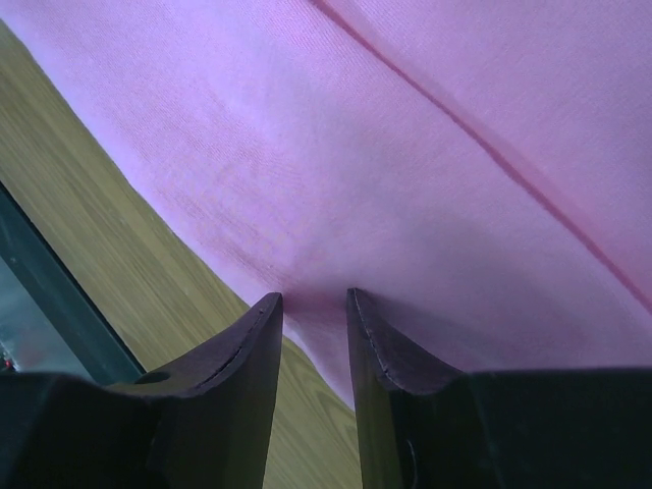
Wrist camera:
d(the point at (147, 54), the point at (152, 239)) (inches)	5
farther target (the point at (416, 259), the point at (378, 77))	point at (416, 259)
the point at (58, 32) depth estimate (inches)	6
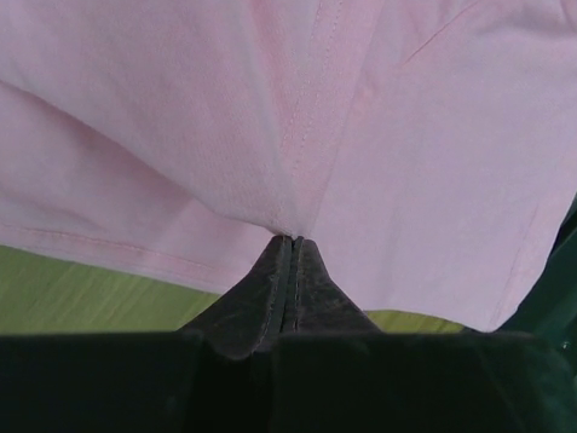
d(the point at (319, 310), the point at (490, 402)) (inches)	2
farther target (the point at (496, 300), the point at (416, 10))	point at (496, 300)
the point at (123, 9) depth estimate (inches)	6
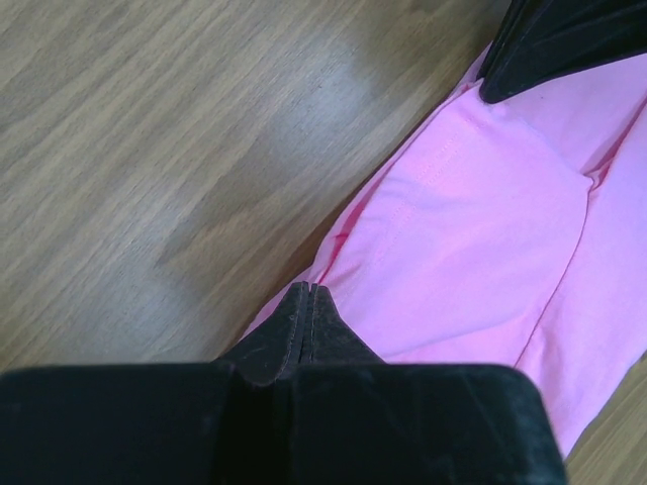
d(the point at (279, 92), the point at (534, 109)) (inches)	6
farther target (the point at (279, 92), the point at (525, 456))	point at (279, 92)
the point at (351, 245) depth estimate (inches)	8
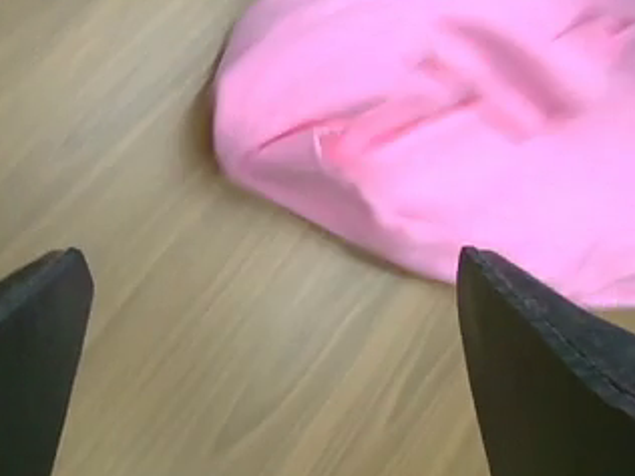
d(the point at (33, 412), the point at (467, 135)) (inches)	14
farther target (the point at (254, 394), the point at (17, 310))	point at (254, 394)
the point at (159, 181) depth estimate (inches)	15
